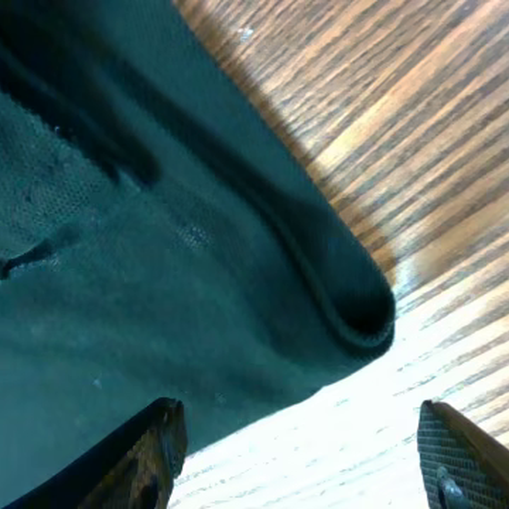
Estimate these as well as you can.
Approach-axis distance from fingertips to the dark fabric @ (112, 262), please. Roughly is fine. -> 1 in
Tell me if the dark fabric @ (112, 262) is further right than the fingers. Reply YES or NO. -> NO
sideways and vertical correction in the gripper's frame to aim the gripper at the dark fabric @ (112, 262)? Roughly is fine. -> 2 in to the left, then 1 in up
